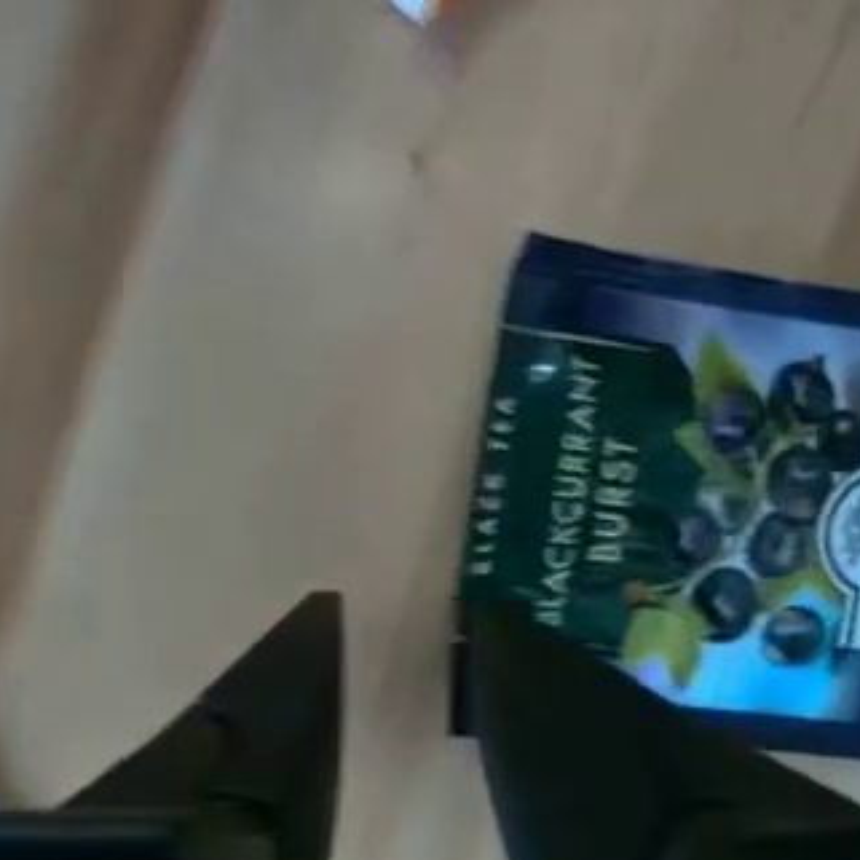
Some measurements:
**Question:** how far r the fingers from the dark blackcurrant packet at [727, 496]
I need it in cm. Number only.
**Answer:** 4.9

